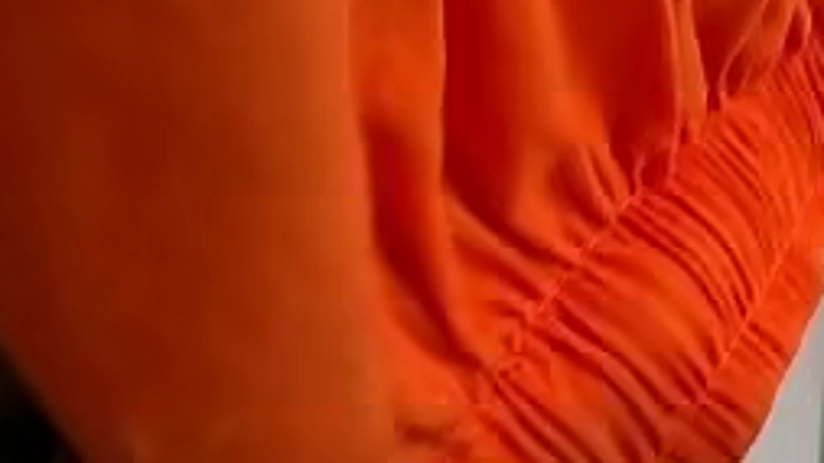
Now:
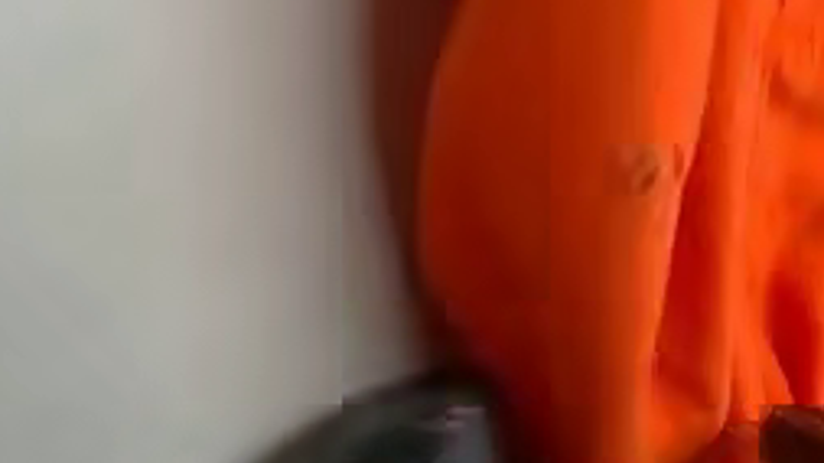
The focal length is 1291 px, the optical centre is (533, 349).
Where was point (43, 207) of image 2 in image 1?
out of view
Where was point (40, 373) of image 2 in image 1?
out of view
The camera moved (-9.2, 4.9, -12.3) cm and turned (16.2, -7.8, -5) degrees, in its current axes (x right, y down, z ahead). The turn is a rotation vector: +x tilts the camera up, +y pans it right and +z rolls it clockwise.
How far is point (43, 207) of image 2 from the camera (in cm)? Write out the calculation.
Same point in image 1: out of view, so can't triangulate
Depth ≈ 8.3 cm
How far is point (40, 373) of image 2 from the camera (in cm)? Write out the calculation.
Same point in image 1: out of view, so can't triangulate
Depth ≈ 8.3 cm
